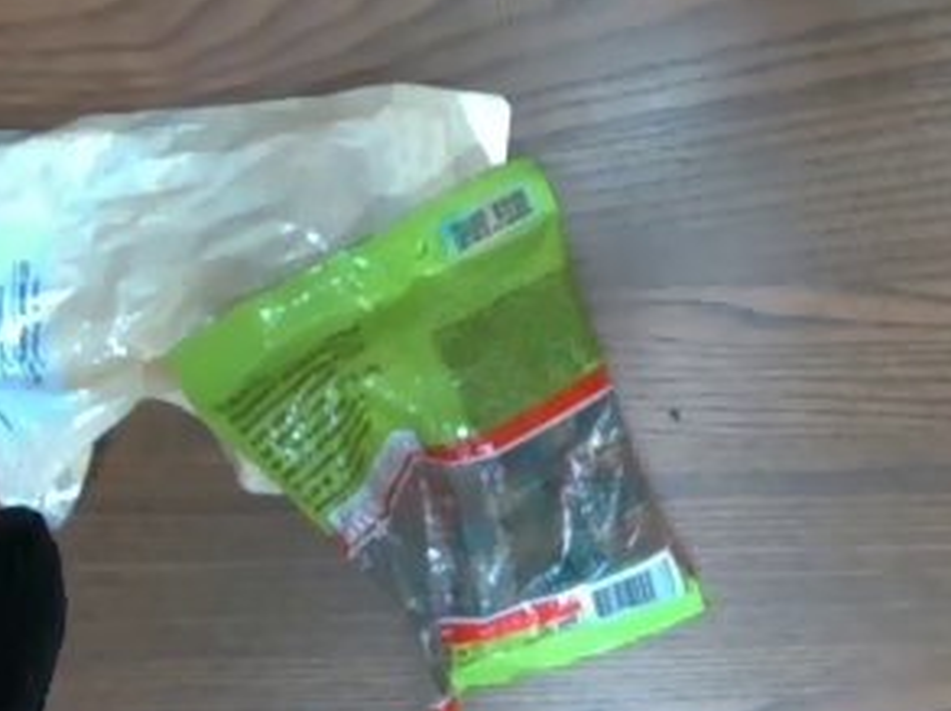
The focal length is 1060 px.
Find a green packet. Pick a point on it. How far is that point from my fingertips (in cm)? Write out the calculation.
Where the fingertips would meet: at (592, 572), depth ≈ 9.5 cm
Green packet: at (397, 378), depth ≈ 36.7 cm
Ahead = object depth - fingertip depth = 36.7 - 9.5 = 27.2 cm
Right of the fingertips ≈ -7.0 cm
Down from the fingertips ≈ 2.9 cm
Distance = √(ahead² + right² + down²) = √(27.2² + (-7.0)² + 2.9²) = 28.2 cm
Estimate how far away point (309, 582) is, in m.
0.404
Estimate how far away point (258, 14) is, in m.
0.395
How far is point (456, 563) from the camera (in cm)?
39.7
